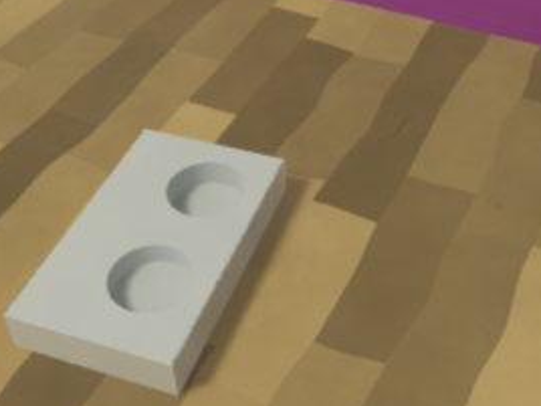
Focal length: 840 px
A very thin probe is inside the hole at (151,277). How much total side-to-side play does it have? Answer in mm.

27 millimeters.

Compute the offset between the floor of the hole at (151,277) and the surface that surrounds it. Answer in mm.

8 millimeters.

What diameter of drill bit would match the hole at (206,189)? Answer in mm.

27 millimeters.

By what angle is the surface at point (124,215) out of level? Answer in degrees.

0 deg.

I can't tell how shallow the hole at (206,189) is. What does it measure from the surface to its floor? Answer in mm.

10 millimeters.

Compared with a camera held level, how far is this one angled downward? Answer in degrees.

44 deg.

